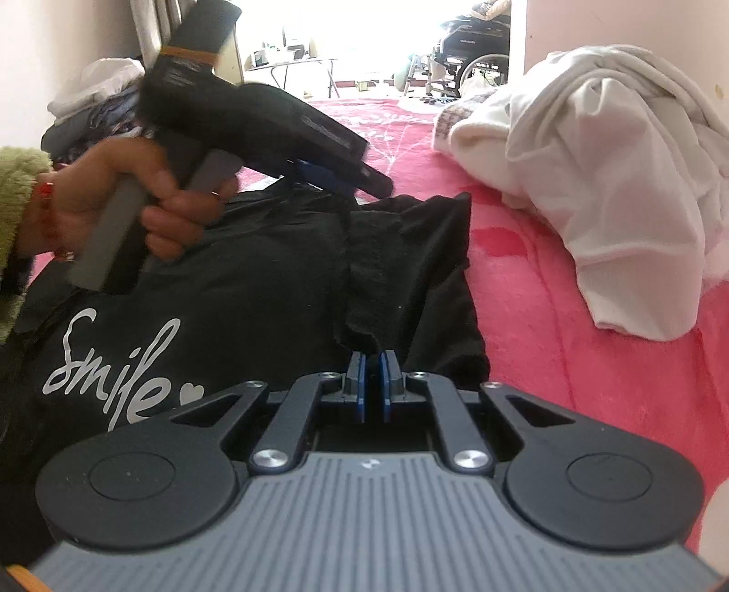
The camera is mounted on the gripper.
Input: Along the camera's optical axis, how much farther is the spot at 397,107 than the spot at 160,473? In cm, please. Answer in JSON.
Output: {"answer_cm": 47.3}
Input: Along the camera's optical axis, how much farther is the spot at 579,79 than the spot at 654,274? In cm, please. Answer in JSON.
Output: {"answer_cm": 2.7}
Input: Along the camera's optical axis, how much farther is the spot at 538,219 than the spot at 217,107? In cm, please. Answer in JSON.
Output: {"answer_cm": 13.0}
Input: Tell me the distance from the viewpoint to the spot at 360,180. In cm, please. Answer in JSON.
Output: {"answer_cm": 18.9}
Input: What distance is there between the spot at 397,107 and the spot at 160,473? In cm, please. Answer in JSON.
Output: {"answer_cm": 58.6}
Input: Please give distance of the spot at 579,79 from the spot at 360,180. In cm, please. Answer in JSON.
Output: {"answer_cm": 18.7}
